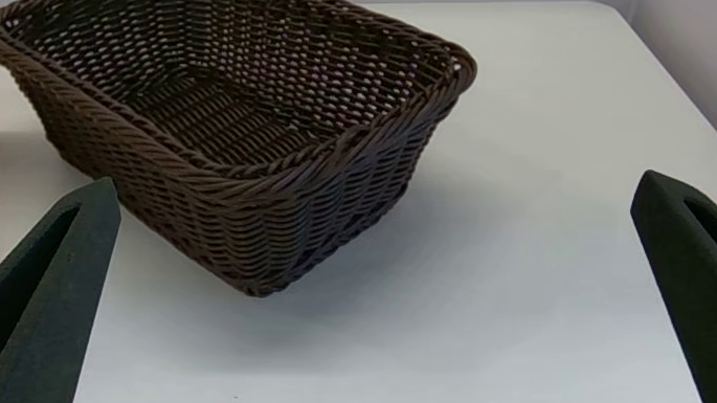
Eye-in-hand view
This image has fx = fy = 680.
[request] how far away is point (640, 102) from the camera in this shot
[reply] 22.4 inches.
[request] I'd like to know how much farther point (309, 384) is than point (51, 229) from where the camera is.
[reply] 9.2 inches.
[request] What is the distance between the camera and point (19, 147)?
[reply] 20.0 inches.
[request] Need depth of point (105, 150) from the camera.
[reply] 15.6 inches.
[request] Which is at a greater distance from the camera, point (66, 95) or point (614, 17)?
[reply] Point (614, 17).
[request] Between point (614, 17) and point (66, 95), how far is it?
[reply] 21.9 inches.
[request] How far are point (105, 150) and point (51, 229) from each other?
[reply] 12.5 inches.
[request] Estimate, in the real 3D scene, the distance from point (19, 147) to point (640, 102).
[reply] 19.6 inches.
